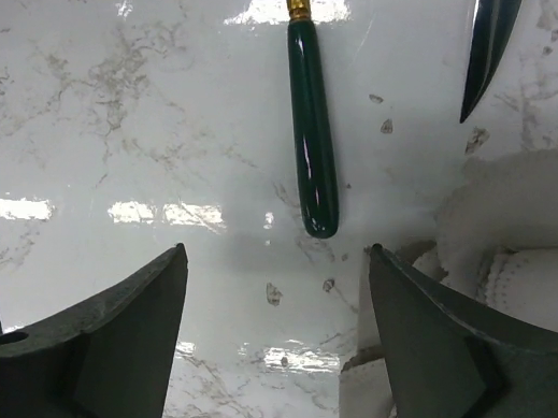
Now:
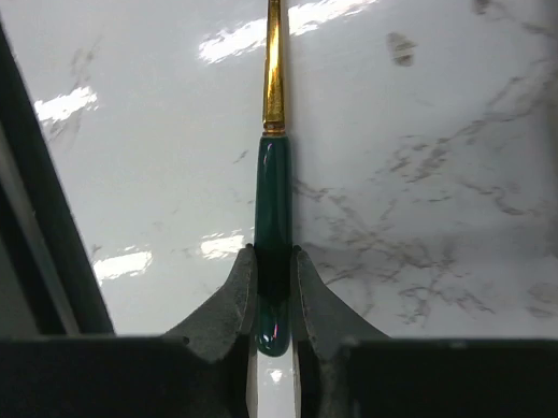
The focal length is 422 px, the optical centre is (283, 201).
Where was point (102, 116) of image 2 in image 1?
[44, 263]
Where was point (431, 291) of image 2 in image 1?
out of view
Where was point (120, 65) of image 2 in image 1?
[68, 234]
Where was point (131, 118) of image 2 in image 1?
[68, 272]
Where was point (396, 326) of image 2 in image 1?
out of view
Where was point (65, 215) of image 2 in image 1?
out of view
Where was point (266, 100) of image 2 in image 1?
moved
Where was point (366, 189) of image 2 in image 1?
[231, 369]
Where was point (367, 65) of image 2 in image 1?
[249, 296]
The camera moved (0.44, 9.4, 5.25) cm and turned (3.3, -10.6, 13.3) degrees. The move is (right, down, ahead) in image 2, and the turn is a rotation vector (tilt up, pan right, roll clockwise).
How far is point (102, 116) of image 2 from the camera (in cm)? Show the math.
Match in image 1: (44, 263)
Lens distortion: small
Without the rotation = (44, 263) rotated by (-3.3, 10.6, -13.3) degrees = (157, 324)
Shift in y = 324 − 116 = 208 px
Pixels from centre = 324 − 201 = 123 px
Depth = (focal length × move down − pixels from centre × move ahead) ÷ shift = (422 × 9.4 − 123 × 5.25) ÷ 208 = (3966.8 − 645.75) ÷ 208 = 3321.05 ÷ 208 = 16.0 cm
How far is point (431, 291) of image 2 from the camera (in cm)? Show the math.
Match in image 1: out of view, so can't triangulate
Estimated depth ≈ 14.4 cm
